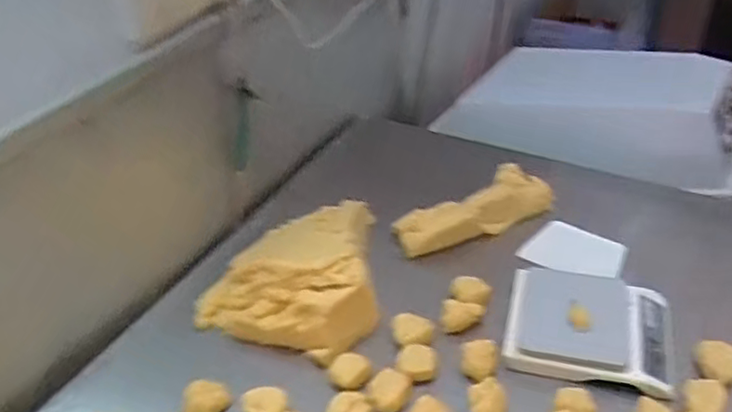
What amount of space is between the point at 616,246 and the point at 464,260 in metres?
0.21

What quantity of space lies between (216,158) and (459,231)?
37.8 cm

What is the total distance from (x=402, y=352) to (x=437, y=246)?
0.20 meters

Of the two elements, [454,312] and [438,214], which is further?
[438,214]

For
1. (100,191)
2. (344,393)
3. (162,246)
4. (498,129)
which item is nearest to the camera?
(344,393)

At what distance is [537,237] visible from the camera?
35.68 inches

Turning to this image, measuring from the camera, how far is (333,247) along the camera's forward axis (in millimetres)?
799

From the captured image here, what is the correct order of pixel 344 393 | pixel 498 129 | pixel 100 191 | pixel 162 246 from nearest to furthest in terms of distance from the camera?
1. pixel 344 393
2. pixel 100 191
3. pixel 162 246
4. pixel 498 129

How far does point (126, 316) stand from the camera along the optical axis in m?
0.87

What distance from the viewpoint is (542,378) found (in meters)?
0.73

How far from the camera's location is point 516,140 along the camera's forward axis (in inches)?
52.90

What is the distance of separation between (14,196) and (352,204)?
1.458 feet

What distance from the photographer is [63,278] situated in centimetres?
78.3

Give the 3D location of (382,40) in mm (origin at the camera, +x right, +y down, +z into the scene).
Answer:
(35, -355, 1353)

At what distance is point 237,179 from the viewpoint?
984 millimetres

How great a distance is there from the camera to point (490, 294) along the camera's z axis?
32.30 inches

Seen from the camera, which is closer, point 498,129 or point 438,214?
point 438,214

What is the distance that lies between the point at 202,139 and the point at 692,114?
0.87m

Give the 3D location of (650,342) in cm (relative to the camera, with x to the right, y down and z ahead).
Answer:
(33.4, 16.0, 73.8)

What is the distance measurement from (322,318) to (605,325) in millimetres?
347

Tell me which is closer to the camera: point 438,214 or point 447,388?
point 447,388

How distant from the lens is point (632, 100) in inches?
44.72

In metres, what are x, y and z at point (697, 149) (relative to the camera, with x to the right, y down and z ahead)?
(0.658, -0.113, 1.249)
